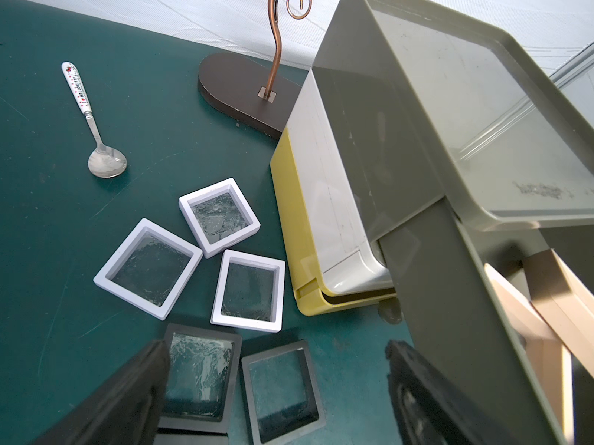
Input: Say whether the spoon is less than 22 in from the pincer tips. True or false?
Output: True
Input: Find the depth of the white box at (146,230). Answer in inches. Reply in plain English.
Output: Roughly 10.0 in from the viewpoint.
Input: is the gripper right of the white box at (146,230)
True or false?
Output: True
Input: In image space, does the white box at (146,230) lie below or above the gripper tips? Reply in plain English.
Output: The white box at (146,230) appears above the gripper tips in the photo.
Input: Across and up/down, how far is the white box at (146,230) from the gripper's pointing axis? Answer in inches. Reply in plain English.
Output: The gripper should go 5.3 in left and 1.5 in down.
